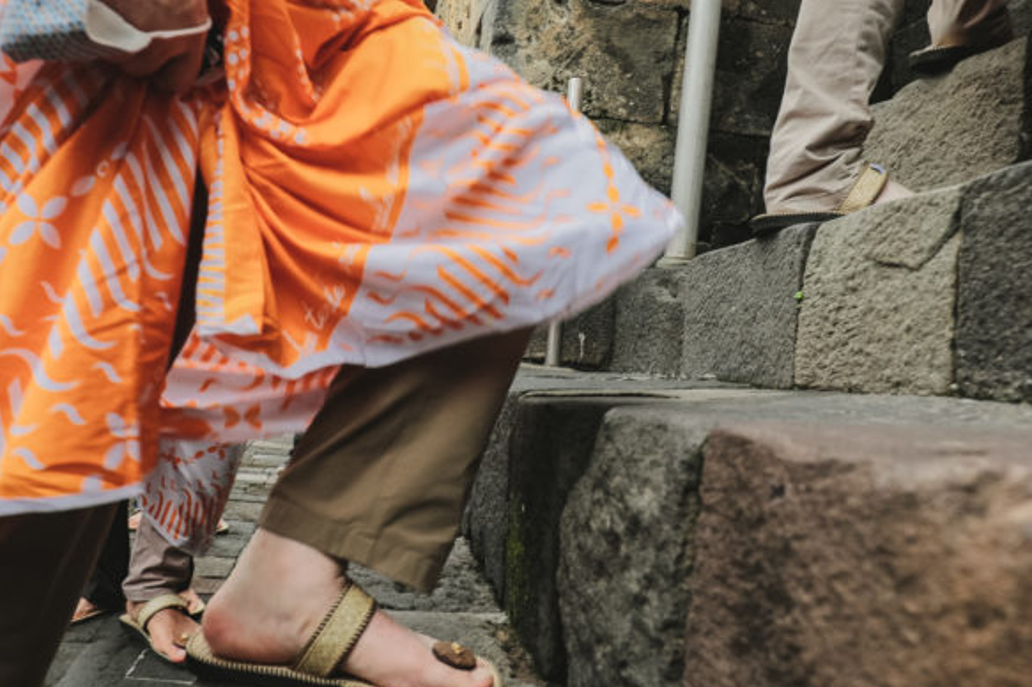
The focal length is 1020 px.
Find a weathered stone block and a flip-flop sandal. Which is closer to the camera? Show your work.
Weathered stone block: pixel (634, 604), depth ≈ 74.5 cm
Flip-flop sandal: pixel (335, 657), depth ≈ 86.8 cm
Comparison: 74.5 < 86.8
Closer: weathered stone block
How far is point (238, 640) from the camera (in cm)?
88.1
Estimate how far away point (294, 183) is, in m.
0.794
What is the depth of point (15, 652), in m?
0.737
